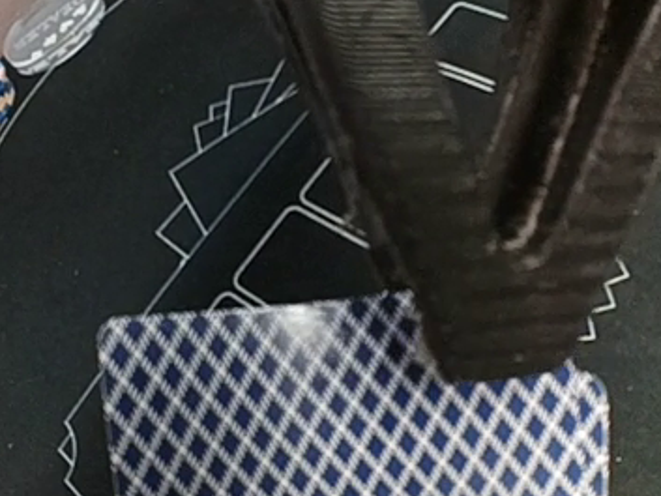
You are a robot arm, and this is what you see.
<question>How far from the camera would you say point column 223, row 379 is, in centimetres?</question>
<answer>7.5cm</answer>
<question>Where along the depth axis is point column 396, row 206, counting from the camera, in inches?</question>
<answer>2.4in</answer>
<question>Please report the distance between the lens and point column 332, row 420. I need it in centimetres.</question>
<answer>7.4cm</answer>
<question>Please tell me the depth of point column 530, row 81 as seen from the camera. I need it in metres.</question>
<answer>0.074m</answer>
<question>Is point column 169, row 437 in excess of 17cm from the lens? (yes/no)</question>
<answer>no</answer>
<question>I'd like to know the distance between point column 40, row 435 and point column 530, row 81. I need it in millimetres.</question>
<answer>191mm</answer>
